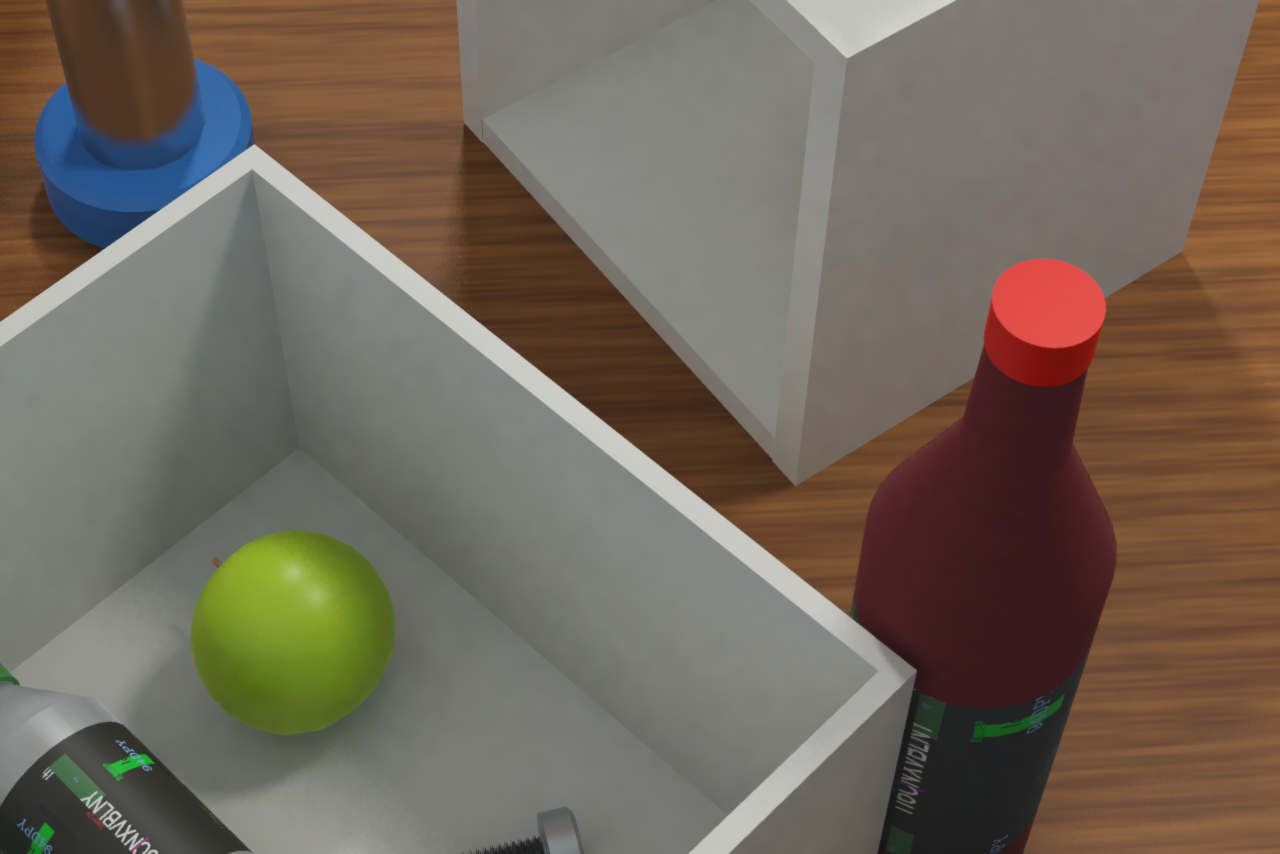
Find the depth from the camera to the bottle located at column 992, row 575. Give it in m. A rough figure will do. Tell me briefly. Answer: 0.70 m.
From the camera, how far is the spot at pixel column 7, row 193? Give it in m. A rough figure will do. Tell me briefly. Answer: Roughly 1.05 m from the viewpoint.
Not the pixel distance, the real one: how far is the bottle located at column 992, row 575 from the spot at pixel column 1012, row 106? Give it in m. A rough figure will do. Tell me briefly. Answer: Best guess: 0.23 m.
